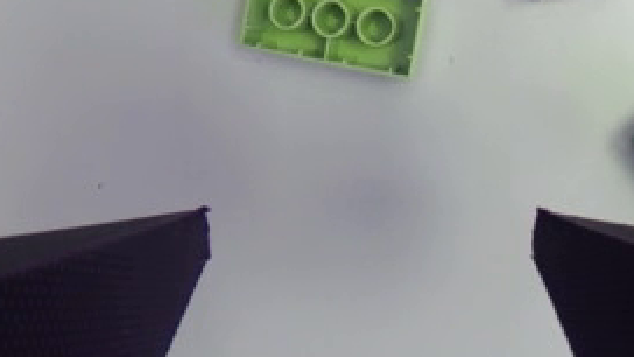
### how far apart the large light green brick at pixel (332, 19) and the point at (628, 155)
Straight line: 12.1 cm.

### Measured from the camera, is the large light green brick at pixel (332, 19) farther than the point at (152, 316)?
Yep.

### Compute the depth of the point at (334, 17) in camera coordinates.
The point at (334, 17) sits about 18.2 cm away.

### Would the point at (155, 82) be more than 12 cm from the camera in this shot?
Yep.

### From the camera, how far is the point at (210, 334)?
24.8 cm from the camera.

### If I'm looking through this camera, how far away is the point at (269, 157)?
Close to 21.6 cm.

